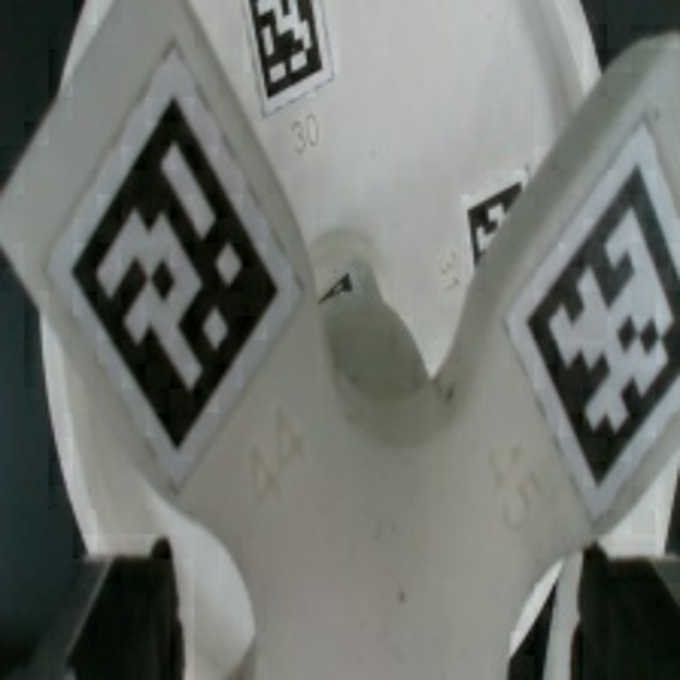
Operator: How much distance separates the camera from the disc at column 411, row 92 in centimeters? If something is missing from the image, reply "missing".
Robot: 16.9 cm
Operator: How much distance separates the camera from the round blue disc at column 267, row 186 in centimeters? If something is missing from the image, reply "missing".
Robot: missing
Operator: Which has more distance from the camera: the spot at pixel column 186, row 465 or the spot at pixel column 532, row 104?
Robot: The spot at pixel column 532, row 104
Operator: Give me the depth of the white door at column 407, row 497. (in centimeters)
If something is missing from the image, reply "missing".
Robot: missing
